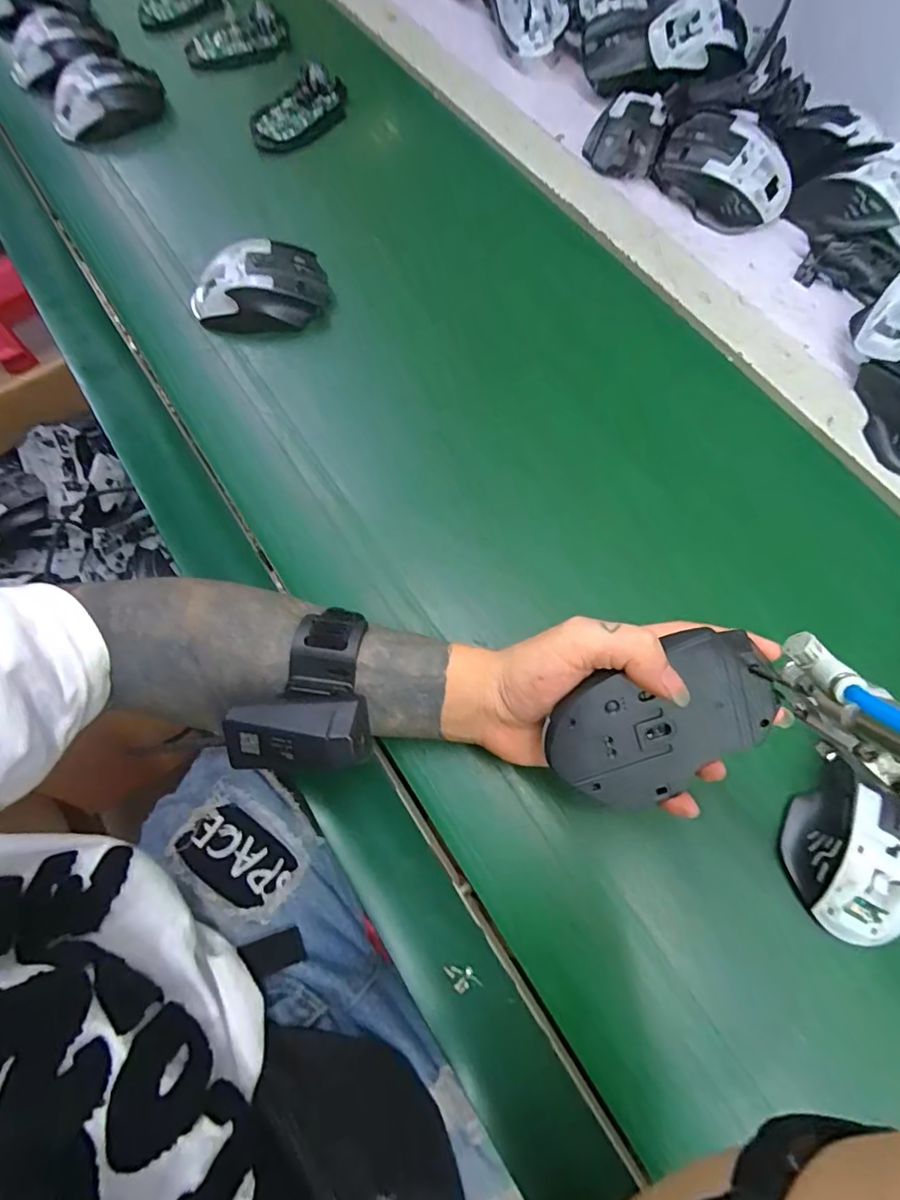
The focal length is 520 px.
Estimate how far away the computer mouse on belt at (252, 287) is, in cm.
45.5
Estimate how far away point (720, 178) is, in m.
0.441
